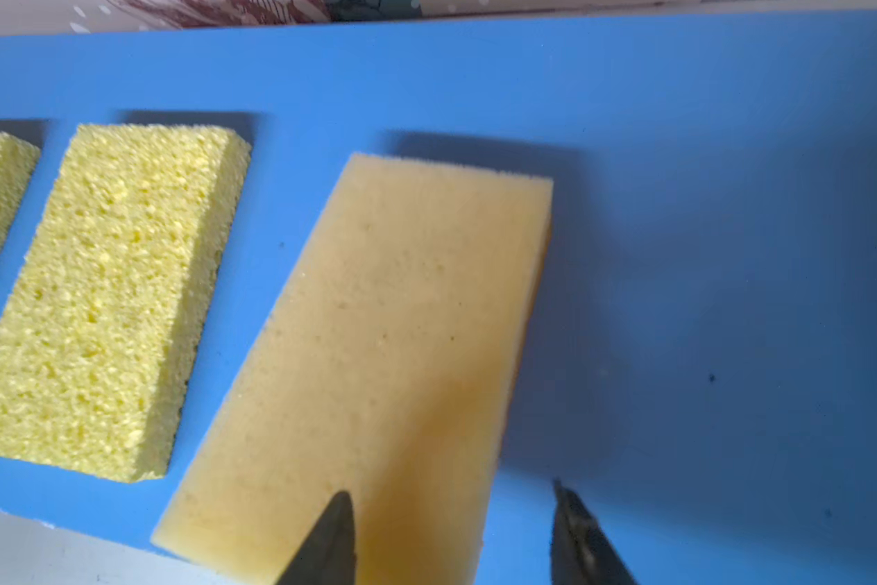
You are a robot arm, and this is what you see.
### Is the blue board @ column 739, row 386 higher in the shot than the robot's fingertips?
yes

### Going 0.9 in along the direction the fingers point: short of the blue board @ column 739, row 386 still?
yes

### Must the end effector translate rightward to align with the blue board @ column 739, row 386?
yes

